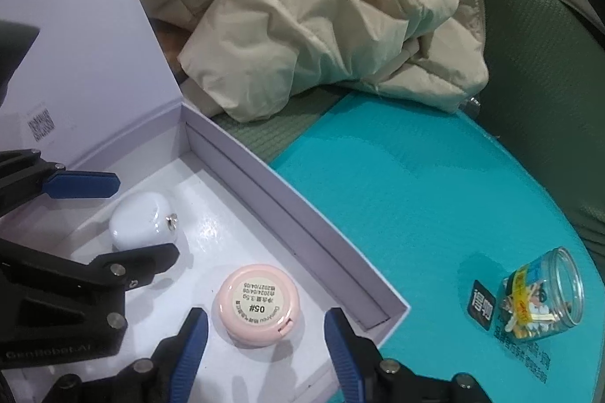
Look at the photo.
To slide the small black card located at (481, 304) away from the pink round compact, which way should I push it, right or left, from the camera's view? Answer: Right.
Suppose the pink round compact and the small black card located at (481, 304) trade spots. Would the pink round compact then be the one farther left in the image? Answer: No.
